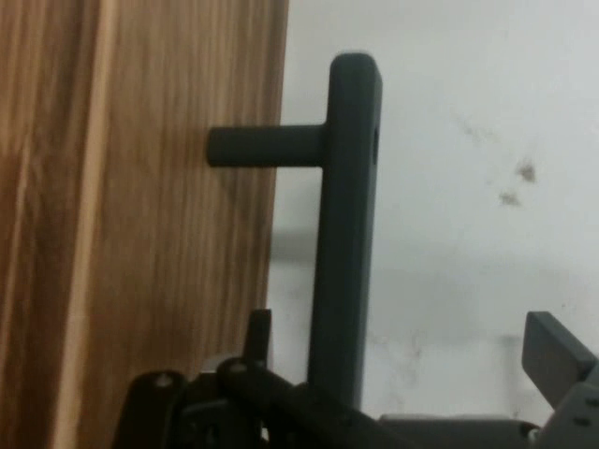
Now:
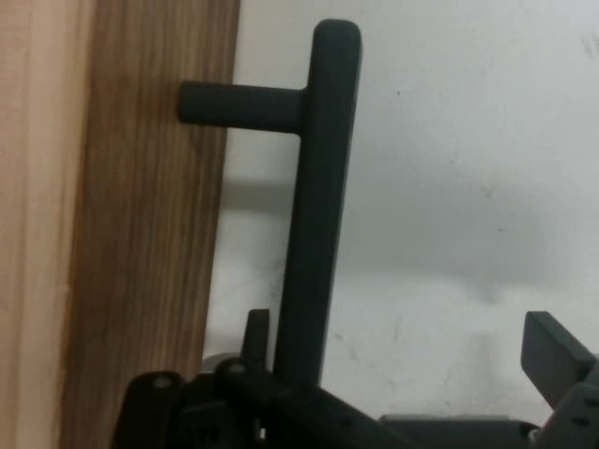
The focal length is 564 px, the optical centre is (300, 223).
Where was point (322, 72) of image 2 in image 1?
moved
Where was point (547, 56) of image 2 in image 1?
out of view
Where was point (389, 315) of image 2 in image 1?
out of view
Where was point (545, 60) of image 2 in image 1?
out of view
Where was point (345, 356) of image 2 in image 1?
out of view
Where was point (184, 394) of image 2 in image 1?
on the gripper
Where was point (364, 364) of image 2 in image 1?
out of view
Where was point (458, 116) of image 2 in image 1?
out of view
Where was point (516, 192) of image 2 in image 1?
out of view
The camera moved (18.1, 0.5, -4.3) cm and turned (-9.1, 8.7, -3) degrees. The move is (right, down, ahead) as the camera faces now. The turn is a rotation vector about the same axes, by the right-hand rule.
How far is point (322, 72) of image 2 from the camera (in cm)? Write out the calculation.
Same point in image 1: it moved, so can't triangulate
Depth ≈ 15.0 cm
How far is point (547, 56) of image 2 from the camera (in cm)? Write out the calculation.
Same point in image 1: out of view, so can't triangulate
Depth ≈ 22.9 cm
